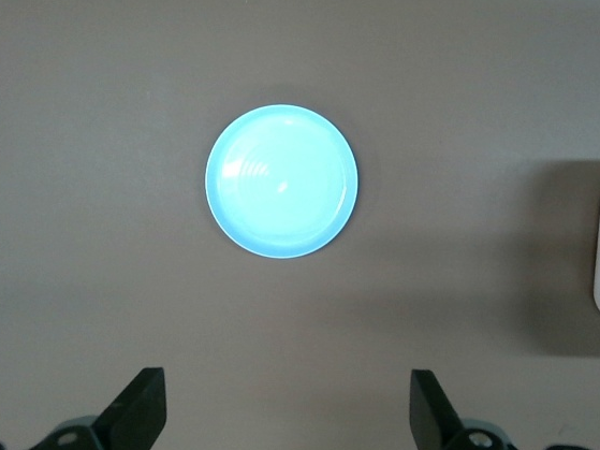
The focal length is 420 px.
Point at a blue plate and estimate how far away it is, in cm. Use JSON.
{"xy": [280, 172], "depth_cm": 51.5}
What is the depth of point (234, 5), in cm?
50.3
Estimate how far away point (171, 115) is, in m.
0.514
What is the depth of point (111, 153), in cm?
51.7
